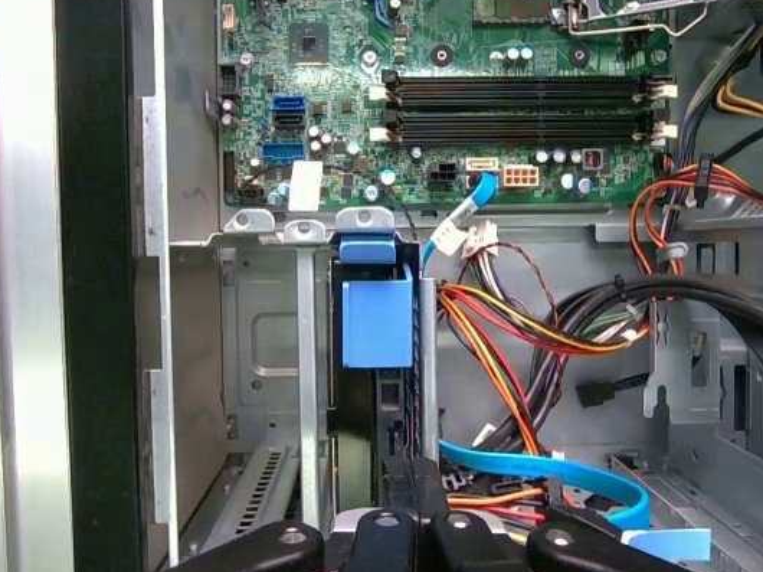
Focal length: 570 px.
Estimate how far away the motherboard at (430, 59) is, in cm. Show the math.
Actual size ≈ 24.4 cm
Edge pixels: (220, 59), (668, 59)
Apparent size = 668 − 220 = 448 px
Depth = focal length × actual size ÷ apparent size = 570 × 24.4 ÷ 448 = 31.0 cm
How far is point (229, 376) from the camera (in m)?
0.326
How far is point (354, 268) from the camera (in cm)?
17.3
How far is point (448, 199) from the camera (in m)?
0.313
